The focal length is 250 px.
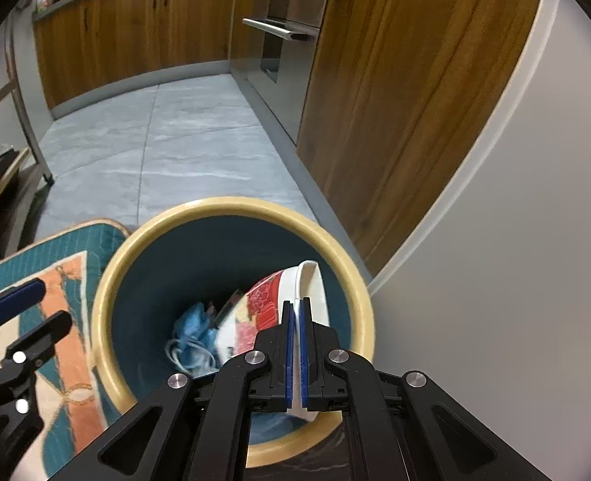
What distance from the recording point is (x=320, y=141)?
489 millimetres

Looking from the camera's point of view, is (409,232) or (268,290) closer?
(268,290)

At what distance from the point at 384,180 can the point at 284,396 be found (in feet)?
1.120

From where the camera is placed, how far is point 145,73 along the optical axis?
0.996 meters

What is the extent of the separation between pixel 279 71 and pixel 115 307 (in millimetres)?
691

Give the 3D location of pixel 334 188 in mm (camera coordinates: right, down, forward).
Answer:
(77, -105, 486)

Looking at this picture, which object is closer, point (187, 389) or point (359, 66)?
point (187, 389)

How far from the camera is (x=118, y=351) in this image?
0.169 m

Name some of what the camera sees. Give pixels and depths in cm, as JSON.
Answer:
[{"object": "white wall", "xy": [499, 231], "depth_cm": 10.7}, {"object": "paper bowl", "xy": [257, 315], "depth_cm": 15.1}]

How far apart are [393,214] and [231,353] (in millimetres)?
292

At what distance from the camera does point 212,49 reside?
3.492 feet

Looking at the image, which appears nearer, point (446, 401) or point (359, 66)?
point (446, 401)

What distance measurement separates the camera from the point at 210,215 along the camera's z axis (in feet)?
0.860

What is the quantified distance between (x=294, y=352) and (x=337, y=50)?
46.5cm

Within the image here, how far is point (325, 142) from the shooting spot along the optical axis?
47.3 centimetres

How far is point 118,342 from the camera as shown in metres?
0.175

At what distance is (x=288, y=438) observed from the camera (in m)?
0.144

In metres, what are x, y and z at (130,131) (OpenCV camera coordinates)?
(-0.672, -0.448, 0.778)
